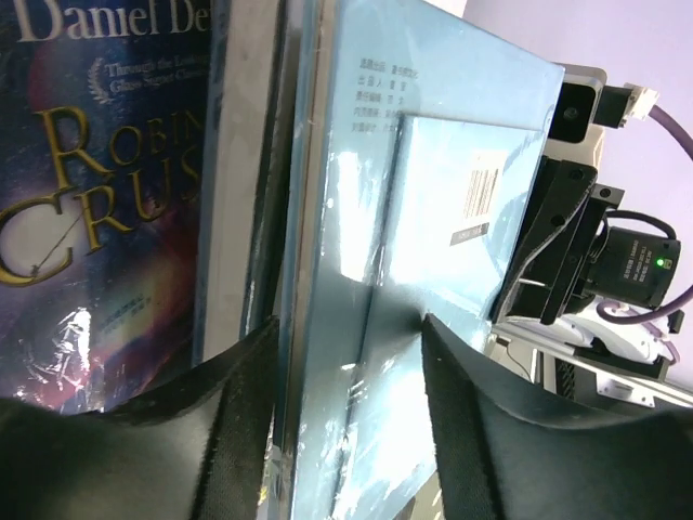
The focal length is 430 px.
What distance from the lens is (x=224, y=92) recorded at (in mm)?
122

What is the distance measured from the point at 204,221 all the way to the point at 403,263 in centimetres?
6.8

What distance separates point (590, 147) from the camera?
0.880 feet

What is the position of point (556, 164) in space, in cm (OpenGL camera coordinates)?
(12.6, 6.1, -26.2)

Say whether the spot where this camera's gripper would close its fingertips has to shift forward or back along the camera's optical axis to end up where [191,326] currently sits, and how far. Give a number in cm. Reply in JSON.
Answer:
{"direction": "forward", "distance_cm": 4.8}

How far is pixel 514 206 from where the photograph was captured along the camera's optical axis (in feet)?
0.628

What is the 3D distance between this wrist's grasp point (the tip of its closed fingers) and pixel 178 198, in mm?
76

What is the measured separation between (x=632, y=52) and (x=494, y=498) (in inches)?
30.37

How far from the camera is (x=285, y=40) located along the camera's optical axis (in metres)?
0.115

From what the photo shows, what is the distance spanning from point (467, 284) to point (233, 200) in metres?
0.099

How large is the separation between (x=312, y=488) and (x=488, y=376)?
79 mm

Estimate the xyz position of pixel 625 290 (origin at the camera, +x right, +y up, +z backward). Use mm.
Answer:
(204, -22, -315)

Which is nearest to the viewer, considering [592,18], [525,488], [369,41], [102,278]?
[525,488]

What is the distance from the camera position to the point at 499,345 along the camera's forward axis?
1073 mm

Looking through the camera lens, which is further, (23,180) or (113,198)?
(113,198)

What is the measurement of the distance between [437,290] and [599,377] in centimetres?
101.2

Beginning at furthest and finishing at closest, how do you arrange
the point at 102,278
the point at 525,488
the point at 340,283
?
the point at 102,278
the point at 340,283
the point at 525,488

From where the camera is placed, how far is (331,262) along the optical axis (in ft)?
0.345

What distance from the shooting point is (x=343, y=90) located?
89 millimetres

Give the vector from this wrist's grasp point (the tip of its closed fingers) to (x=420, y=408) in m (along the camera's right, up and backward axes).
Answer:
(0.031, -0.045, -0.034)

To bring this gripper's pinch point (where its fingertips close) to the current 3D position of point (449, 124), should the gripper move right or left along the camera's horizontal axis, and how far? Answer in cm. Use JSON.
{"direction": "right", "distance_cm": 3.0}

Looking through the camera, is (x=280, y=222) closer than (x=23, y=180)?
No

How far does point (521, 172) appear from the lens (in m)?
0.183

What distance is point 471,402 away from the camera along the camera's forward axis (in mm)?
82

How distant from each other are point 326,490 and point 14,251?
11.6cm

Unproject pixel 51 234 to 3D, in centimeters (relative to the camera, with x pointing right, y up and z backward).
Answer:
(-8.1, 0.7, -11.2)

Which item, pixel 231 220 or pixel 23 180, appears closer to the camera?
pixel 23 180
